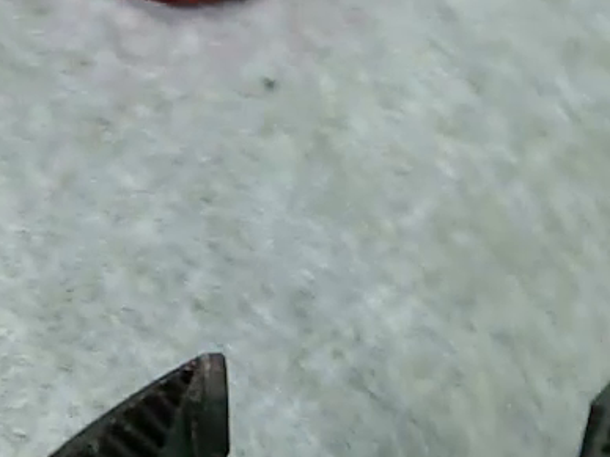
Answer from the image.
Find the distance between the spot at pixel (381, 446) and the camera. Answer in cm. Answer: approximately 23.2 cm
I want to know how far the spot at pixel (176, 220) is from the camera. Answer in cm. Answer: approximately 24.2 cm
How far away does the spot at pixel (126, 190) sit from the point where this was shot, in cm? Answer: approximately 24.7 cm
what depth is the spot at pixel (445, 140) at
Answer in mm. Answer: approximately 247 mm
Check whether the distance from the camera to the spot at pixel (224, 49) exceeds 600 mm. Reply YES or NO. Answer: NO
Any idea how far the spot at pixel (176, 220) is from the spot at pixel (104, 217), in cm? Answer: approximately 2.6 cm
